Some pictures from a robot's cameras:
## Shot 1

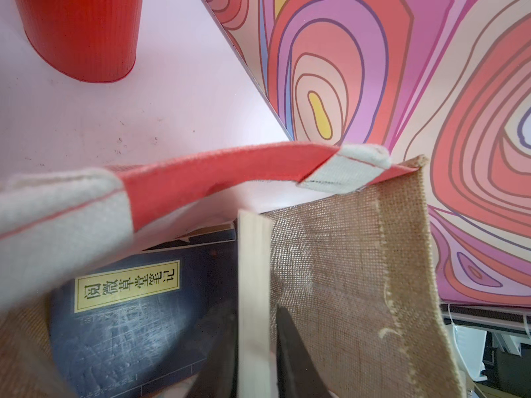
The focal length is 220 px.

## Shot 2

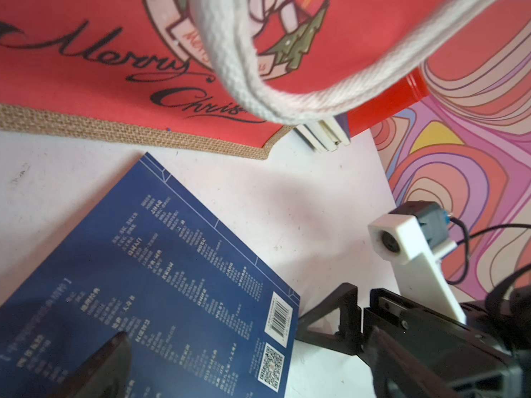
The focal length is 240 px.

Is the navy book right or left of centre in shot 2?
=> left
